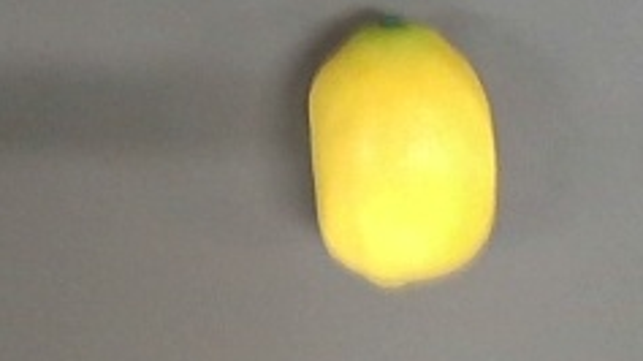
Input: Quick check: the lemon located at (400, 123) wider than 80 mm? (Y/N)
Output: N
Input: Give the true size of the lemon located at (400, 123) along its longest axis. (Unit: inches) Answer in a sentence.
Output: The estimated length of the lemon located at (400, 123) is 3.4 in.
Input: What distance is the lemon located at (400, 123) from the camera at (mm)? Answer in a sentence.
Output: The lemon located at (400, 123) appears at a camera distance of 322 mm.
